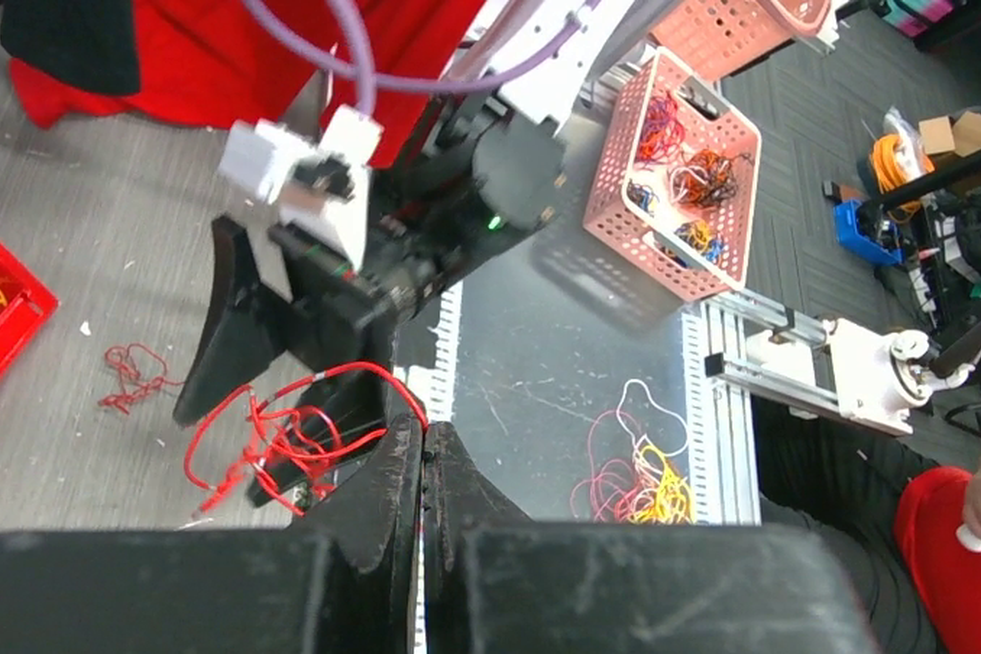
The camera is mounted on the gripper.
### Does the pink basket at pixel 638,232 measure less than 0.1 m in width?
nope

### For the pink basket at pixel 638,232 to end up horizontally centred in the image, which way sideways does it need to move?
left

